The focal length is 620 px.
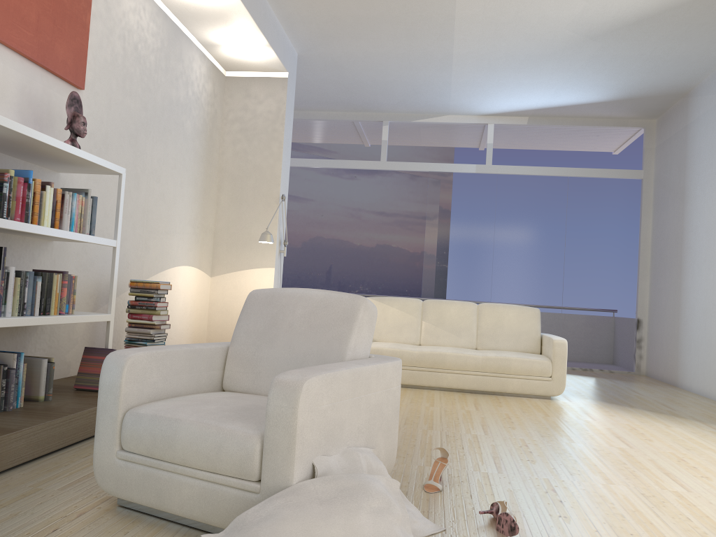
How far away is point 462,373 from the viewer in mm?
5817

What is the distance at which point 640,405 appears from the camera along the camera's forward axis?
5743mm

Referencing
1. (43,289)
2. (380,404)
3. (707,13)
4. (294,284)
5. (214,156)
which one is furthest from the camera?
(294,284)

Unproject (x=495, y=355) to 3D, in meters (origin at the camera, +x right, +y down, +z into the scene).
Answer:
(1.29, 0.82, 5.82)

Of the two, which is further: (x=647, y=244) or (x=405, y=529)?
(x=647, y=244)

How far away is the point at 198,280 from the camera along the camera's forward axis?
643cm

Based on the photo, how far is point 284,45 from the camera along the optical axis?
6.56m

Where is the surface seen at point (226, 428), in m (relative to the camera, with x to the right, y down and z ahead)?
(-0.45, 0.54, 2.10)

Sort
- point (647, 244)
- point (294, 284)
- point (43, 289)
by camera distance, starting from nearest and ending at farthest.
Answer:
1. point (43, 289)
2. point (647, 244)
3. point (294, 284)

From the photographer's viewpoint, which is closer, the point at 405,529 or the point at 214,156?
the point at 405,529

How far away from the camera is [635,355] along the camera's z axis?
863cm

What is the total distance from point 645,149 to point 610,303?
87.4 inches

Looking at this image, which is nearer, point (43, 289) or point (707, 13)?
point (43, 289)

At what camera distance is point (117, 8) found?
4594 mm

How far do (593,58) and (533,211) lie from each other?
263 cm

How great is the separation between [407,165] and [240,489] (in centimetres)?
756

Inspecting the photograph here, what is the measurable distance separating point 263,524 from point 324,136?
920cm

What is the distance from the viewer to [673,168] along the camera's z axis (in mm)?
7939

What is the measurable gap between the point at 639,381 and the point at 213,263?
17.7ft

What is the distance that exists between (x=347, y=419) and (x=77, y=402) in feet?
6.22

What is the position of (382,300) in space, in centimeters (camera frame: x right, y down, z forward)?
(27, 34, 663)

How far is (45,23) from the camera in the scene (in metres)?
3.74

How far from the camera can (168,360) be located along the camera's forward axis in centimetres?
252
